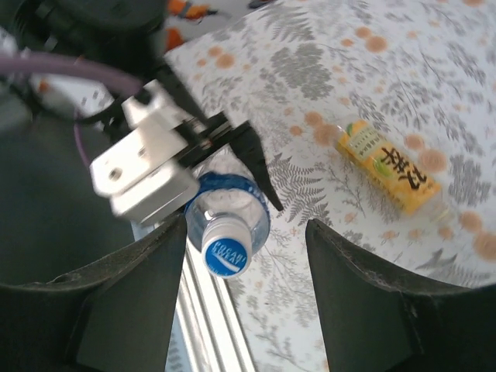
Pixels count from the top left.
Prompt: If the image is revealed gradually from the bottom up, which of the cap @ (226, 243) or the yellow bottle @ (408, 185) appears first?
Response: The cap

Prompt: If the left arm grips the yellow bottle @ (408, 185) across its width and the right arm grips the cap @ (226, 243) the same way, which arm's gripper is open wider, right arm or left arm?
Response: Left arm

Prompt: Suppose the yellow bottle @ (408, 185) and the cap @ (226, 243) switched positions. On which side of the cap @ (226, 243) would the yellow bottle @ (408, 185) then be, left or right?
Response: Left

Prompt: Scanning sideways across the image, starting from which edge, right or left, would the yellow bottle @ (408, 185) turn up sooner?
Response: Right

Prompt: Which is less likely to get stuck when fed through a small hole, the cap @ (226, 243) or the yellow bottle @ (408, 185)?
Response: The cap

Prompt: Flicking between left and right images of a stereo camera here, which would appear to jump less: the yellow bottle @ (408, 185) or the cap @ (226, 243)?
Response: The yellow bottle

